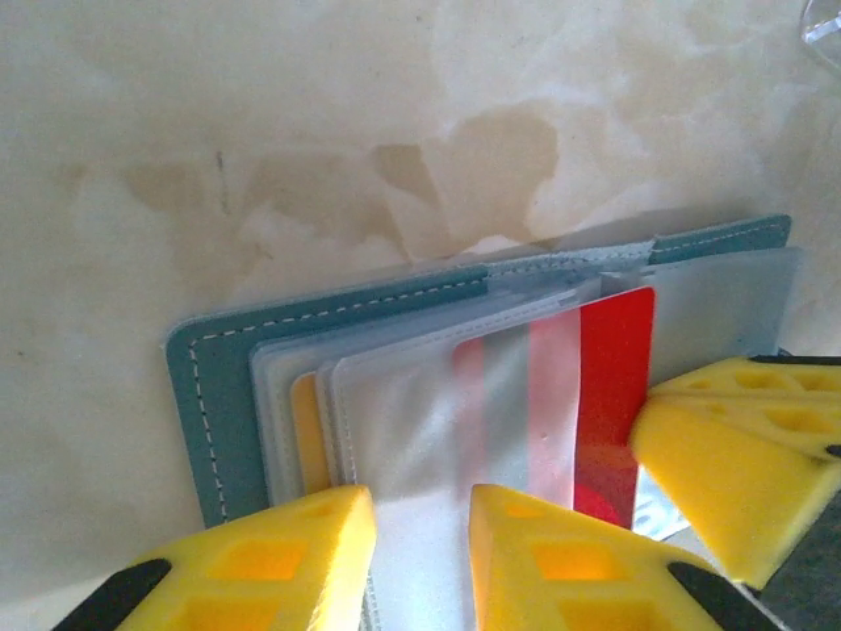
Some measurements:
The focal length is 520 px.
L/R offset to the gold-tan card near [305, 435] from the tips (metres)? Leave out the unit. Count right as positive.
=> -0.019
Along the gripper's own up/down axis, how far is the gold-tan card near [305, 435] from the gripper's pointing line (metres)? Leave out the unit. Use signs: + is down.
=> -0.017
